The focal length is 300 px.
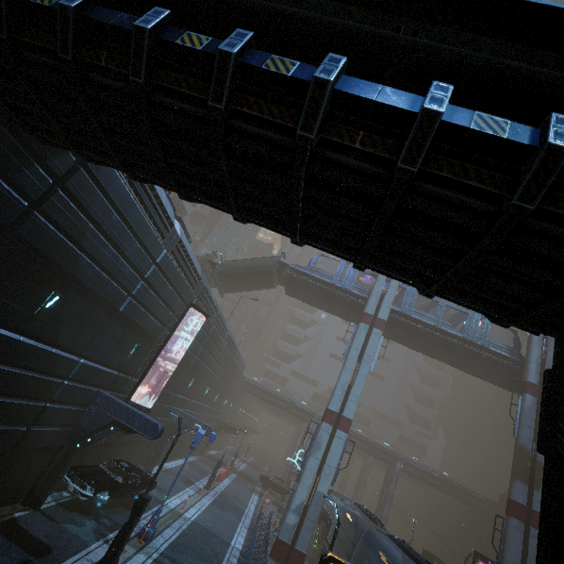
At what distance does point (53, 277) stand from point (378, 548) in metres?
19.7

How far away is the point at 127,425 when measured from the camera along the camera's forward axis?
44.6 feet

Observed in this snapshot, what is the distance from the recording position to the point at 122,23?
4444 mm

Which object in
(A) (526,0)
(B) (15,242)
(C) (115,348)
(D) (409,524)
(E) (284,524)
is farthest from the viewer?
(D) (409,524)

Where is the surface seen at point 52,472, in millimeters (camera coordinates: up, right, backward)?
(-8297, -9955, -12909)

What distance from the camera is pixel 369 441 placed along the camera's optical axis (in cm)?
4595

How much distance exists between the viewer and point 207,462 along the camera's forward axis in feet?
124

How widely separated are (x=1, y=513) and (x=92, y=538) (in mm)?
3567

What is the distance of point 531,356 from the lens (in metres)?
25.6

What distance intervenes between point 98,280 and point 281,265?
20.9 m

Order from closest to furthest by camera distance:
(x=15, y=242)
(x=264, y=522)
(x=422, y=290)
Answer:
(x=422, y=290), (x=15, y=242), (x=264, y=522)

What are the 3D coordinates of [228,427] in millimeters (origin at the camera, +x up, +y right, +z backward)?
(-19831, -7237, -40538)

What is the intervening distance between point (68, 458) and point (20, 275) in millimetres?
9174

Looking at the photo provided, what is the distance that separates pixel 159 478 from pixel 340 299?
847 inches

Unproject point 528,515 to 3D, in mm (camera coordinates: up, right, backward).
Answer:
(-16154, 17029, -20521)

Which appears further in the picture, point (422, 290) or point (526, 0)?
point (422, 290)

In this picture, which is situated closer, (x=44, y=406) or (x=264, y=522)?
(x=44, y=406)

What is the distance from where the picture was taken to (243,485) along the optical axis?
3576 centimetres

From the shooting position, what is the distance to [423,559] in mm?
12283

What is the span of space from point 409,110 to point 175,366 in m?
22.2

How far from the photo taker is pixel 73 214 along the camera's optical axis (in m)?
9.57

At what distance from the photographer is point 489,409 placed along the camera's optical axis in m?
73.8

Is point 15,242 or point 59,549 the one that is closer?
point 15,242
